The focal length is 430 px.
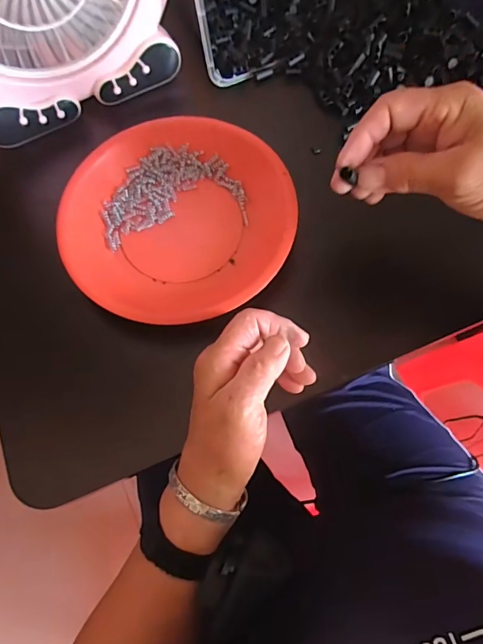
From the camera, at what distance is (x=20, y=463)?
12.60 inches

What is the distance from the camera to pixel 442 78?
40.7 centimetres

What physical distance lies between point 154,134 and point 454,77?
0.286 meters

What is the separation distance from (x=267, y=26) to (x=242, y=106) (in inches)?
3.09

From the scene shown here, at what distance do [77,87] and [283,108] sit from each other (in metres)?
0.202

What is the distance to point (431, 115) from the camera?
24.9cm

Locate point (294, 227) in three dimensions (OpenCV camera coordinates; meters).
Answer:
(0.042, -0.075, 0.347)

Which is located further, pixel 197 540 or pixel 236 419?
pixel 197 540

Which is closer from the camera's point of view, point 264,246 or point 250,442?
point 250,442

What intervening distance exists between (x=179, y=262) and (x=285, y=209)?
101 millimetres

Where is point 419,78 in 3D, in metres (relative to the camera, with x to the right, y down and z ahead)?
(0.168, -0.230, 0.409)

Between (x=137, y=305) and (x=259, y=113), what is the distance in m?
0.255

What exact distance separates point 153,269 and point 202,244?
0.049 metres

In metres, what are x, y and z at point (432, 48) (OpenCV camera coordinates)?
(0.181, -0.259, 0.409)

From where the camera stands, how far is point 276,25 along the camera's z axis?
43.8 centimetres

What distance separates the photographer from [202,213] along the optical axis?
389 millimetres

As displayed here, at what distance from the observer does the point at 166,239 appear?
385 millimetres

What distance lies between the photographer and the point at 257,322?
0.280m

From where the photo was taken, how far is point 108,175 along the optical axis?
38.7 cm

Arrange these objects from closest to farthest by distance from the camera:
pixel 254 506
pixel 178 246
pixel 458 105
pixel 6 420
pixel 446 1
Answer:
pixel 458 105, pixel 6 420, pixel 178 246, pixel 446 1, pixel 254 506

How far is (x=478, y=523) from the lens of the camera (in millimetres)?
382

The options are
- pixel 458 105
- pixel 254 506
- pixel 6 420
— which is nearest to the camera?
pixel 458 105

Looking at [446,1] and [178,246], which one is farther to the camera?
[446,1]
